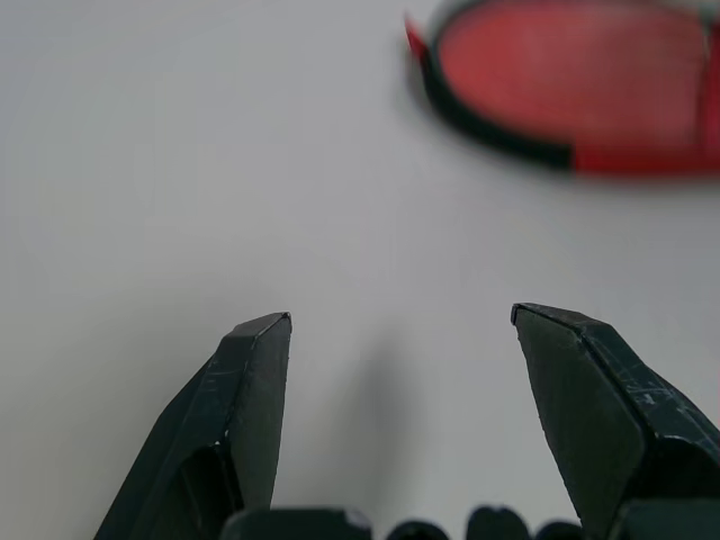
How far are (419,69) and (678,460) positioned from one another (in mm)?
255

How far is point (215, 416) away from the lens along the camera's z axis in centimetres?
6.3

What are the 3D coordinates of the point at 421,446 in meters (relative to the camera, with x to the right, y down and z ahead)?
(0.019, 0.055, 0.138)

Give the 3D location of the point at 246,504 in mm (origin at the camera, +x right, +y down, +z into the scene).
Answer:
(-17, 34, 65)

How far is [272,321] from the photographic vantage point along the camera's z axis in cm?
8.9

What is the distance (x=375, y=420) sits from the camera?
0.145 metres

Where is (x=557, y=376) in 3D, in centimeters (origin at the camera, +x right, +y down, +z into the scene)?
(3.7, 2.0, 8.3)

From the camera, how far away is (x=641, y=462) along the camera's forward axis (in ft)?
0.197

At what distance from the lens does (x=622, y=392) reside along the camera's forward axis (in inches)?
2.52

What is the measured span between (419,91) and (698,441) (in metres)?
0.235

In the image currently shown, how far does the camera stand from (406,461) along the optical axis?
0.446ft

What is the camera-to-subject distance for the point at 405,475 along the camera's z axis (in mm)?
133

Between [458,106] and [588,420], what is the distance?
0.188 m

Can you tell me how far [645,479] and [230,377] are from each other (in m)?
0.062

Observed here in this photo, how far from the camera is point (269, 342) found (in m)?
0.082

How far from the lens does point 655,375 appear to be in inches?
2.61
